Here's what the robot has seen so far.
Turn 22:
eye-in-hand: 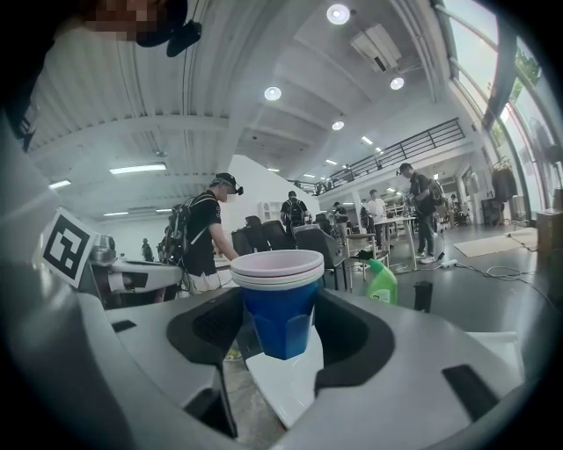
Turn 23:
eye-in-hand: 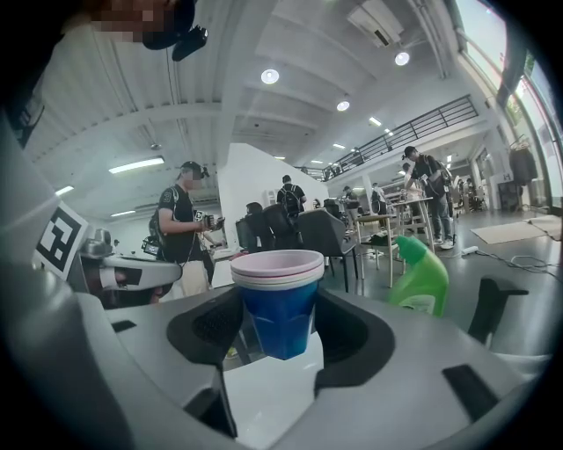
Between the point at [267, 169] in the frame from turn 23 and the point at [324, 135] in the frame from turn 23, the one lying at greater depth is the point at [324, 135] in the frame from turn 23.
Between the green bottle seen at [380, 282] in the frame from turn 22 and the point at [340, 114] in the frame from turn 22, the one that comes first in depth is the green bottle seen at [380, 282] in the frame from turn 22.
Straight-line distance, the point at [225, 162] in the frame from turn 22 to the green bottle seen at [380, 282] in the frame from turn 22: 9.4 ft.
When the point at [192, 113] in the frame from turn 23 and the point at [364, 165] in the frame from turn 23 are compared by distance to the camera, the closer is the point at [192, 113] in the frame from turn 23.
